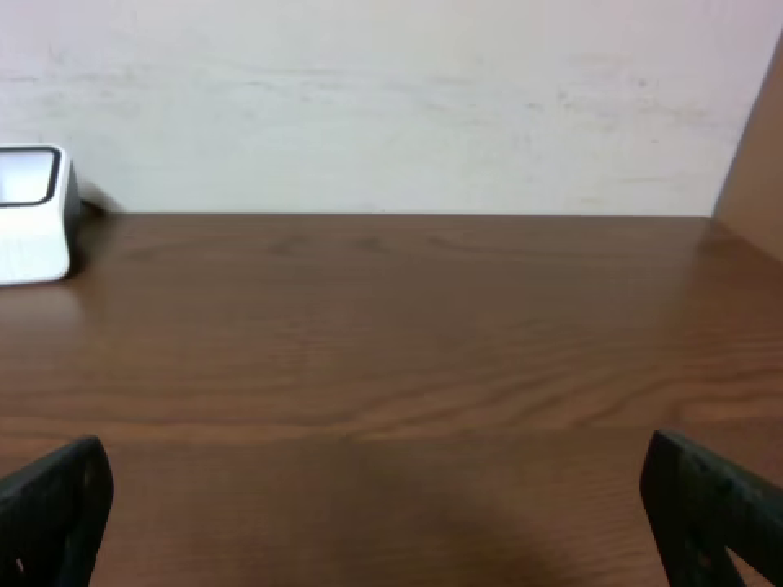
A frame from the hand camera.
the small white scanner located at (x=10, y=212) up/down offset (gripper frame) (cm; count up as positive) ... -4.6
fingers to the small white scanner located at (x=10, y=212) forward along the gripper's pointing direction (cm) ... 33.5
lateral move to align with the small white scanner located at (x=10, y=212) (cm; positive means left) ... +28.9
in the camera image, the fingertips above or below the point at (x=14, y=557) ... above
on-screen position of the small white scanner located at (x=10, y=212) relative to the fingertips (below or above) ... above
